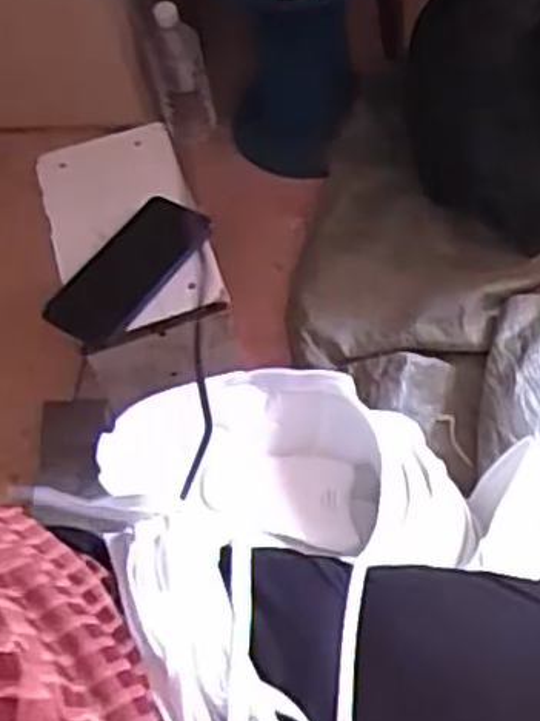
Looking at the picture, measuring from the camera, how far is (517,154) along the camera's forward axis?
39.96 inches

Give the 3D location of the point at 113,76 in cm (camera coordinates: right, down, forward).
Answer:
(-20.2, -36.7, 116.5)

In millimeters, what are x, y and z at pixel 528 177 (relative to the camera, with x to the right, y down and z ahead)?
(305, -215, 1034)

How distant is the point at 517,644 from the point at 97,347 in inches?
20.28

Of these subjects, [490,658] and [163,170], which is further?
[163,170]

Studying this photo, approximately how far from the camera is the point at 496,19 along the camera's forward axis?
952 millimetres

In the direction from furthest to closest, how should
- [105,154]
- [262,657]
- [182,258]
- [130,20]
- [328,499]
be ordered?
[130,20] → [105,154] → [182,258] → [328,499] → [262,657]

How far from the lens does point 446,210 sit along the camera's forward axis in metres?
1.070

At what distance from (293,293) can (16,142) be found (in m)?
0.460

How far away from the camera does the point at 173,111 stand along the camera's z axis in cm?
119.9

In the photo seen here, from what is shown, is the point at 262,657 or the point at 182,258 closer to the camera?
the point at 262,657

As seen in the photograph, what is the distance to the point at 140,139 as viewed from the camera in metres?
0.953

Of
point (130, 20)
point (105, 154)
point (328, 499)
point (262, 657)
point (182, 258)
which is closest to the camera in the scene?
point (262, 657)

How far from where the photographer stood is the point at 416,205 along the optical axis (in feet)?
3.520

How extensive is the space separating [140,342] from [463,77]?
18.57 inches

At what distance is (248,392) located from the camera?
0.733 meters

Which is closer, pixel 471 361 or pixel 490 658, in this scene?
pixel 490 658

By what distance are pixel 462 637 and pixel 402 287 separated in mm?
648

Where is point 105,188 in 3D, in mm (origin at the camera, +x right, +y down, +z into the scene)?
(-167, -177, 938)

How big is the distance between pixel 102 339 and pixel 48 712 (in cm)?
58.5

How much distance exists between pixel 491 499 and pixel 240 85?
2.097 feet

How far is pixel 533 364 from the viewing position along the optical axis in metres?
0.959

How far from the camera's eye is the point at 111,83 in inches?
46.28
